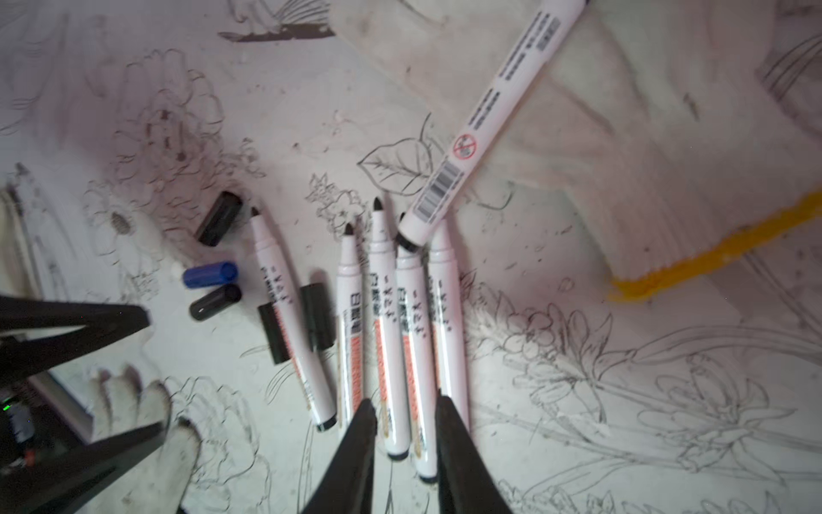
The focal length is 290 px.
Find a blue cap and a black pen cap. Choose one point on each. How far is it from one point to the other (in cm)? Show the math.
Blue cap: at (218, 273), depth ≈ 17.9 cm
Black pen cap: at (266, 313), depth ≈ 17.0 cm
Gap across the image ≈ 4.0 cm
Depth gap = 17.9 − 17.0 = 0.9 cm
Total distance = √(gap across the image² + depth gap²) = √(4.0² + 0.9²) = 4.1 cm
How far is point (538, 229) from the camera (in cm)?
12.7
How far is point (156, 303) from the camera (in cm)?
22.0
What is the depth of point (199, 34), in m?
0.177
